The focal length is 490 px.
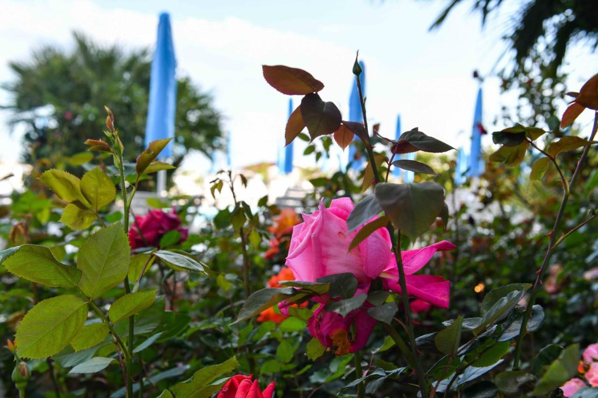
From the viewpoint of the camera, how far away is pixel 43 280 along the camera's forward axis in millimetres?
340

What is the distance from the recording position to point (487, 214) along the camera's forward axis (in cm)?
308

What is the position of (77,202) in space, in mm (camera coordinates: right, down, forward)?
(-201, 3, 440)

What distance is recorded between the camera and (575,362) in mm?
209

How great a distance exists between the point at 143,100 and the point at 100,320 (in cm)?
1172

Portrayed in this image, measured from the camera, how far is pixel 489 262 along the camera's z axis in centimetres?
157

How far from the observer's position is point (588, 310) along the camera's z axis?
1373 mm

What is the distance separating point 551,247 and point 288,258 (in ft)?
0.57

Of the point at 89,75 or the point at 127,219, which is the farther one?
the point at 89,75

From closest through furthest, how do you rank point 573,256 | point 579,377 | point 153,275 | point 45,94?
1. point 579,377
2. point 153,275
3. point 573,256
4. point 45,94

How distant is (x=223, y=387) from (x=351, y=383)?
0.33 ft

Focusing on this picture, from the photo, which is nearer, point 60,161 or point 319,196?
point 319,196

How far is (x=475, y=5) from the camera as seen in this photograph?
337cm

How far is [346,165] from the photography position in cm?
113

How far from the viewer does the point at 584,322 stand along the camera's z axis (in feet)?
3.89

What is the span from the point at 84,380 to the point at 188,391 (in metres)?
0.85

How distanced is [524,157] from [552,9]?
2913 mm

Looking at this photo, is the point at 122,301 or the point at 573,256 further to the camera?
the point at 573,256

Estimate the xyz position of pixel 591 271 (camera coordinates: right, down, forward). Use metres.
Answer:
(0.80, 0.20, 1.33)

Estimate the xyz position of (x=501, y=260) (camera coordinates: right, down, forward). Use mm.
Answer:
(696, 210, 1664)

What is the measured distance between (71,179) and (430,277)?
1.05 ft

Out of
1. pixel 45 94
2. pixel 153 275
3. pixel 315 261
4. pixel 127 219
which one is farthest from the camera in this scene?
pixel 45 94

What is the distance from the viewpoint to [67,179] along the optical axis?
1.42ft
